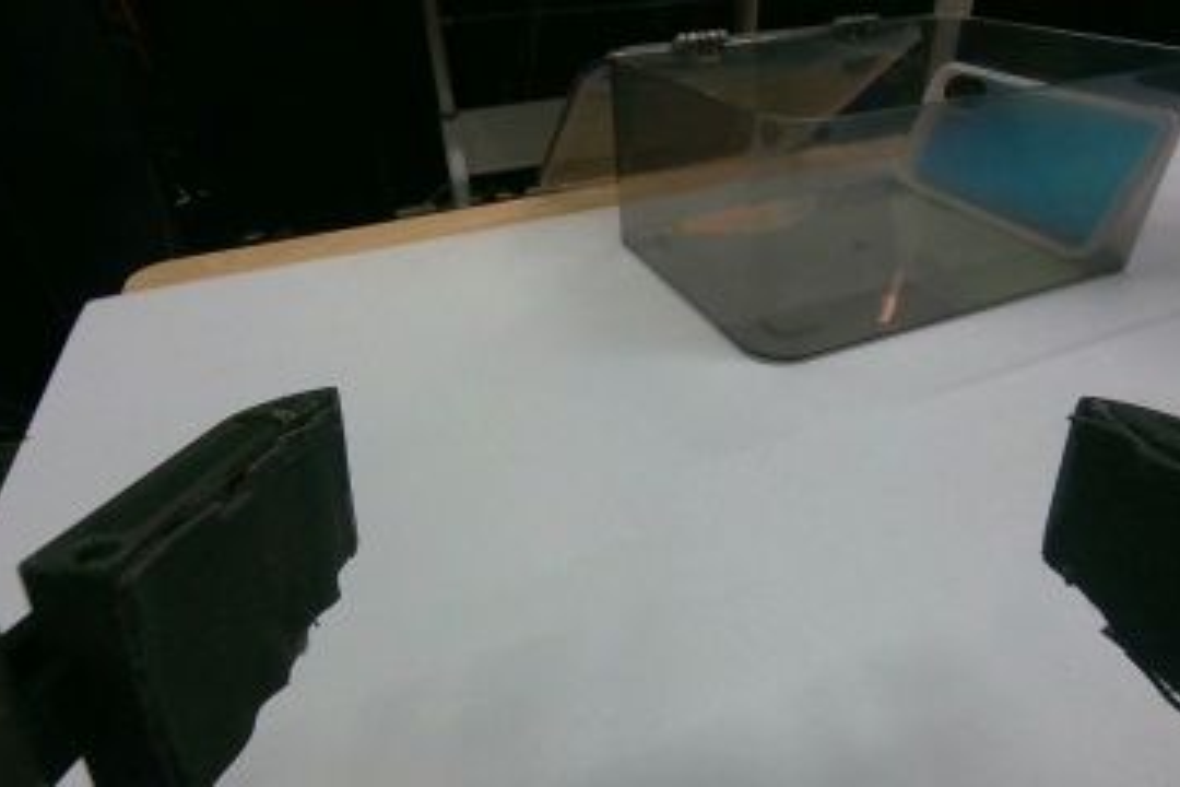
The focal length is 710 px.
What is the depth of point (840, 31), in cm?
41.0
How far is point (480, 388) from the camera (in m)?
0.289
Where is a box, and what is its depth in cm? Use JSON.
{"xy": [889, 172], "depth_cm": 26.2}
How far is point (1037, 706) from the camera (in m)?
0.170
